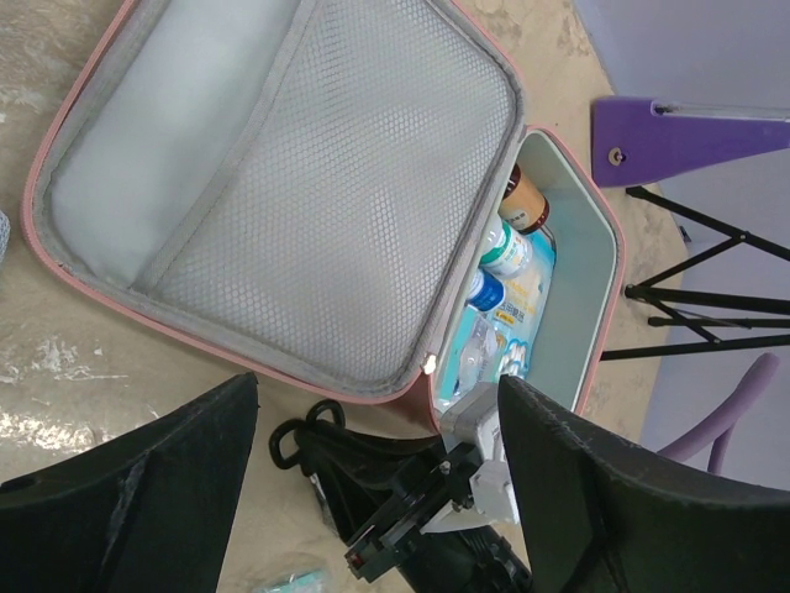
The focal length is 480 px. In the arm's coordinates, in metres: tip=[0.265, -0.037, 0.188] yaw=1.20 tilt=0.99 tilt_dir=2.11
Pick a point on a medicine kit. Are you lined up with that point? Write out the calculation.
Medicine kit: pixel (269, 179)
Spot straight below the gripper: (203, 324)
Error right in the picture ≈ 0.036 m
Error up in the picture ≈ 0.074 m
Picture right, in the arm's axes = (cos(yaw), sin(yaw)) = (cos(1.20), sin(1.20)) = (0.362, 0.932)
Picture up, in the arm's axes = (-sin(yaw), cos(yaw)) = (-0.932, 0.362)
Move = error right × picture right + error up × picture up = 0.036 × (0.362, 0.932) + 0.074 × (-0.932, 0.362) = (-0.056, 0.060) m
Goal = tip + move = (0.265, -0.037) + (-0.056, 0.060) = (0.209, 0.023) m
Length of the move = √((-0.056)² + 0.060²) = 0.082 m
Lined up (within 0.02 m)? 0.082 ≥ 0.02, so no
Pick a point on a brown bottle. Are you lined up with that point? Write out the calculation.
Brown bottle: pixel (525, 206)
Spot straight below the gripper: (203, 324)
Error right in the picture ≈ 0.284 m
Error up in the picture ≈ 0.074 m
Picture right, in the arm's axes = (cos(yaw), sin(yaw)) = (cos(1.20), sin(1.20)) = (0.362, 0.932)
Picture up, in the arm's axes = (-sin(yaw), cos(yaw)) = (-0.932, 0.362)
Move = error right × picture right + error up × picture up = 0.284 × (0.362, 0.932) + 0.074 × (-0.932, 0.362) = (0.034, 0.291) m
Goal = tip + move = (0.265, -0.037) + (0.034, 0.291) = (0.299, 0.254) m
Length of the move = √(0.034² + 0.291²) = 0.293 m
Lined up (within 0.02 m)? 0.293 ≥ 0.02, so no
